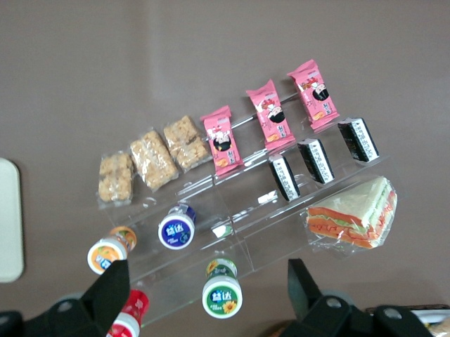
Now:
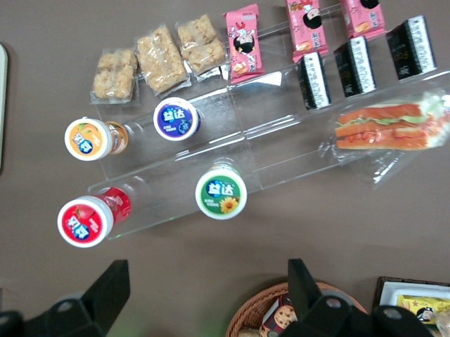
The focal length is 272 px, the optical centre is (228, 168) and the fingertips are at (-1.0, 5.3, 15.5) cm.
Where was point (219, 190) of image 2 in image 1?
[221, 297]
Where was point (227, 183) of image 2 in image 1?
[226, 291]
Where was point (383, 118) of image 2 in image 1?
[339, 219]
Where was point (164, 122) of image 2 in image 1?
[167, 236]
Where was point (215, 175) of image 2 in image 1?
[216, 286]
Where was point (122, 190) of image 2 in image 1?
[140, 290]
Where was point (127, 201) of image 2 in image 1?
[146, 300]
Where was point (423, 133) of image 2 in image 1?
[368, 238]
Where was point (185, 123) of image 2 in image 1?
[185, 235]
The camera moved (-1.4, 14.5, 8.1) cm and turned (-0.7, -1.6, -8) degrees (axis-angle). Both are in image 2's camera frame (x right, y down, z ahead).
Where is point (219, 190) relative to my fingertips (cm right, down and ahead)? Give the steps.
Same point in image 1: (221, 297)
Lens distortion: small
With the camera's turn undone = (221, 297) rotated by (0.7, 1.6, 8) degrees = (211, 291)
Shift in y = 291 - 190 = 101 px
Pixels from centre = 291 - 168 = 123 px
Depth = (focal length * move down - pixels from centre * move ahead) / shift = (272 * 14.5 - 123 * 8.1) / 101 = (3944 - 996.3) / 101 = 2947.7 / 101 = 29.2 cm
Right of the camera = (x - centre x) * depth / focal length = (219 - 228) * 29.2 / 272 = -1.0 cm
Down from the camera = (y - centre y) * depth / focal length = (190 - 168) * 29.2 / 272 = 2.4 cm
From the fingertips = (right, down, depth) - fingertips = (-1.0, 2.4, 29.2) - (-1.0, 5.3, 15.5) = (0.0, -2.9, 13.7) cm
Would closing now pinch that exact spot? no
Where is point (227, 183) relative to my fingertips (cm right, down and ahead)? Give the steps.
Same point in image 1: (226, 291)
Lens distortion: small
With the camera's turn undone = (226, 291) rotated by (0.7, 1.6, 8) degrees = (217, 286)
Shift in y = 286 - 183 = 103 px
Pixels from centre = 286 - 168 = 118 px
Depth = (focal length * move down - pixels from centre * move ahead) / shift = (272 * 14.5 - 118 * 8.1) / 103 = (3944 - 955.8) / 103 = 2988.2 / 103 = 29.0 cm
Right of the camera = (x - centre x) * depth / focal length = (227 - 228) * 29.0 / 272 = -0.1 cm
Down from the camera = (y - centre y) * depth / focal length = (183 - 168) * 29.0 / 272 = 1.6 cm
From the fingertips = (right, down, depth) - fingertips = (-0.1, 1.6, 29.0) - (-1.0, 5.3, 15.5) = (0.9, -3.7, 13.5) cm
Would closing now pinch that exact spot? no
